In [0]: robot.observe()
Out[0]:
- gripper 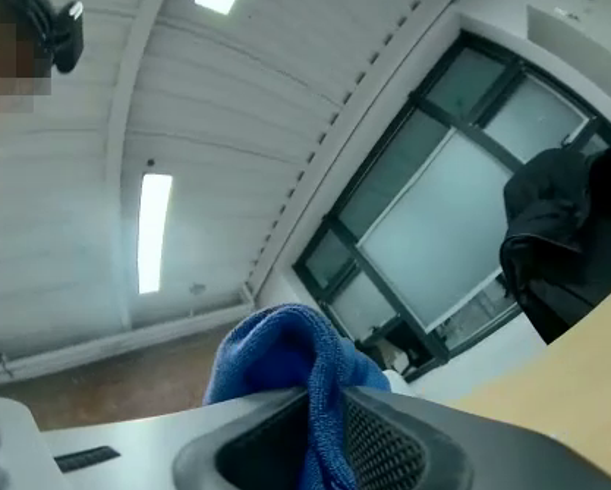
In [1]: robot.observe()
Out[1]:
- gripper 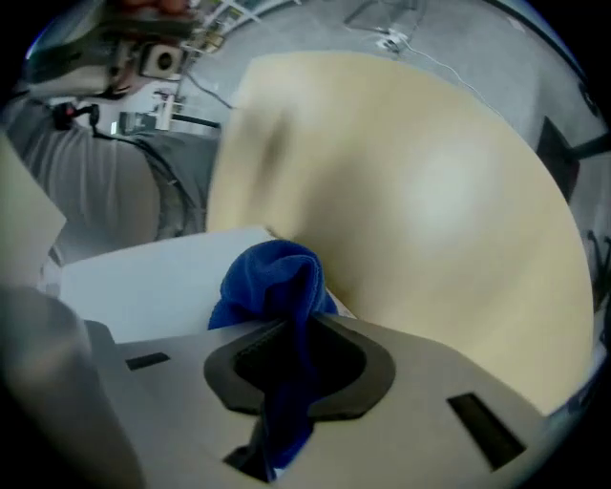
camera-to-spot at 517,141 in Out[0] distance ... 4.5 feet
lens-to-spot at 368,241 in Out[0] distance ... 8.3 feet
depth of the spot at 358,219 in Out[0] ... 8.8 feet
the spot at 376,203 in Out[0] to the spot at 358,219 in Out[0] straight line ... 1.0 feet
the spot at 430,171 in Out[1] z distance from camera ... 0.4 feet
